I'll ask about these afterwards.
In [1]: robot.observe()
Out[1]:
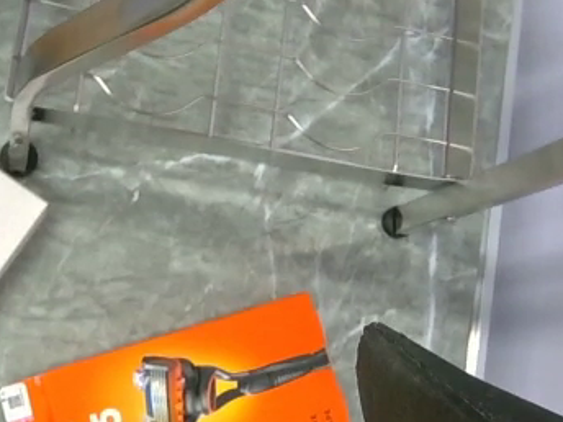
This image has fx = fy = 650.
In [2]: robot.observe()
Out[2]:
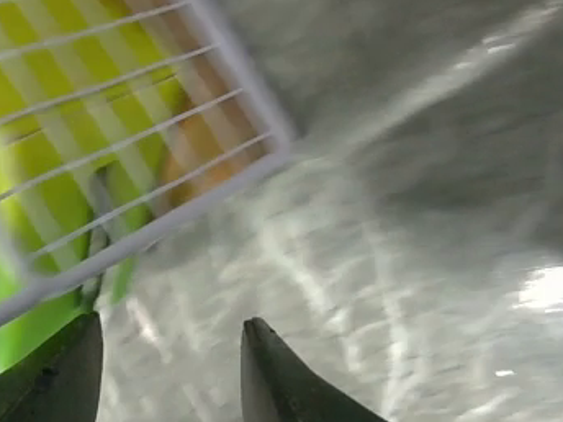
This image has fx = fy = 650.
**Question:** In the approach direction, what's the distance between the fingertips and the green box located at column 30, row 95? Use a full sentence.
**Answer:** Counting only the direction the gripper points, the green box located at column 30, row 95 is ahead of the jaw tips by 2.8 cm.

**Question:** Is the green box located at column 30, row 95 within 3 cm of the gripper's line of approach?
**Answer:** no

